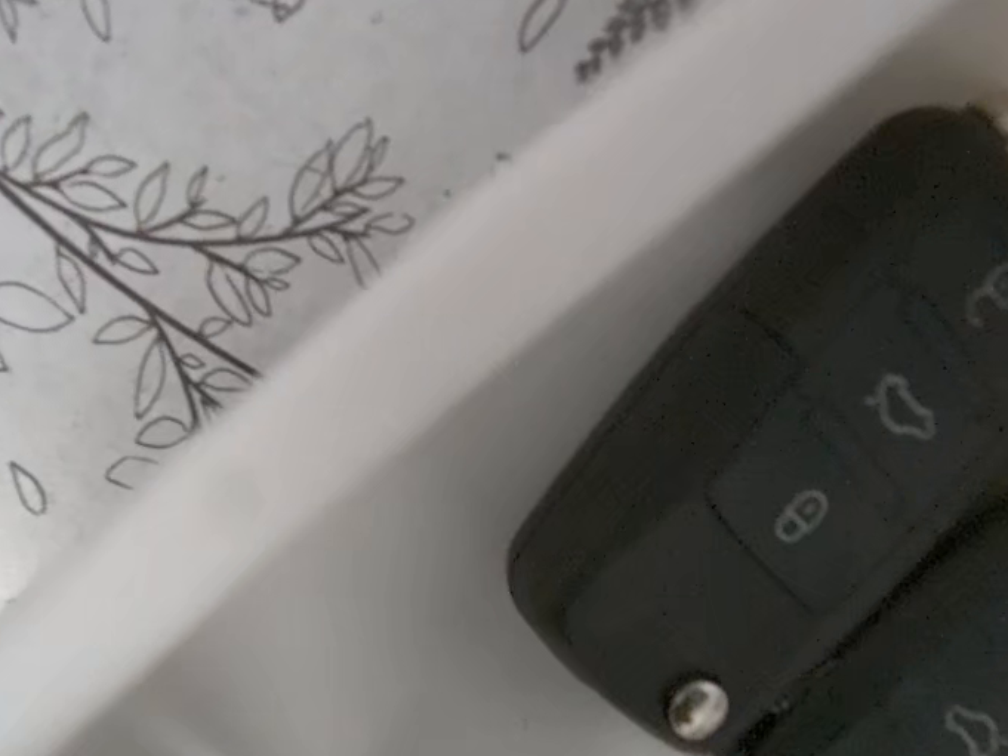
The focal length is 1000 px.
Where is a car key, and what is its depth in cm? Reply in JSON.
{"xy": [868, 370], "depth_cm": 9.6}
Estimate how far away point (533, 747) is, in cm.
12.3
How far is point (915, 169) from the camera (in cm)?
9.6
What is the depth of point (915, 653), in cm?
10.6
